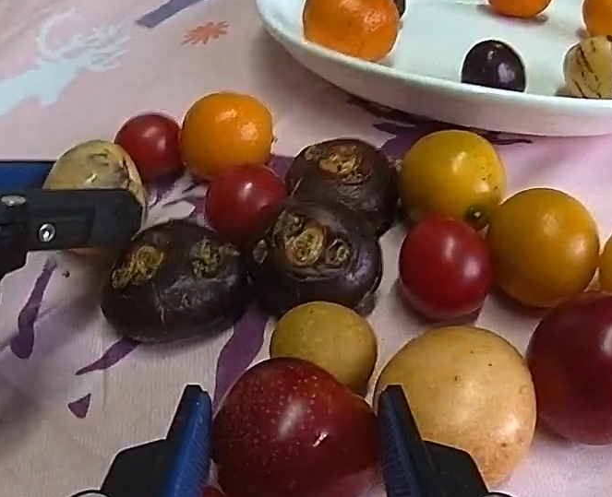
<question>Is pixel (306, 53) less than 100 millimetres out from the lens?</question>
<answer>no</answer>
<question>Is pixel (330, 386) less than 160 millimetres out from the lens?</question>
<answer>yes</answer>
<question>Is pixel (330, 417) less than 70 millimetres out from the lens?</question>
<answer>no</answer>
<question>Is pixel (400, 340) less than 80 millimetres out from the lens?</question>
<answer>no</answer>
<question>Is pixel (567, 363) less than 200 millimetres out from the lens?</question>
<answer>yes</answer>
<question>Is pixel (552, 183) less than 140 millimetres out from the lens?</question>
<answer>no</answer>
